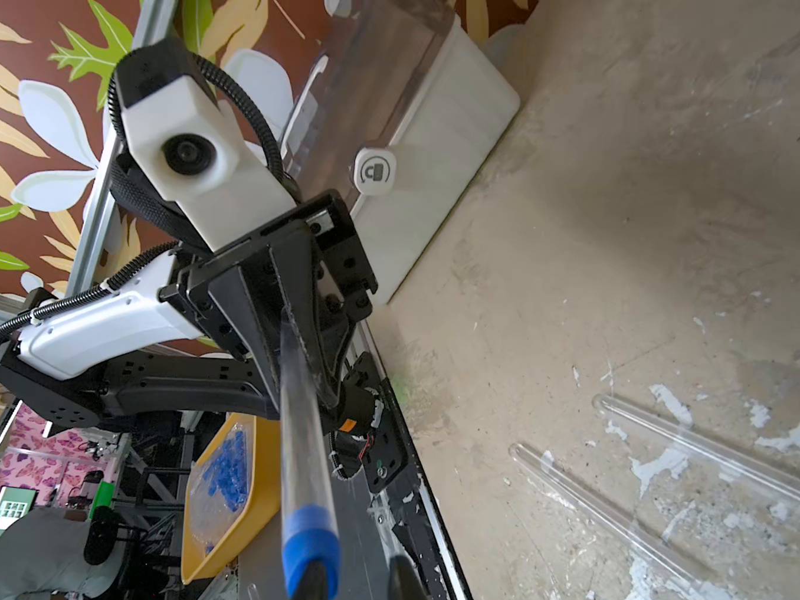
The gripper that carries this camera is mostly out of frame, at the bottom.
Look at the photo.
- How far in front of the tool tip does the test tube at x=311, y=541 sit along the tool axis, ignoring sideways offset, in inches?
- 0.2 inches.
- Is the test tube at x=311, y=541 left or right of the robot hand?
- Left.
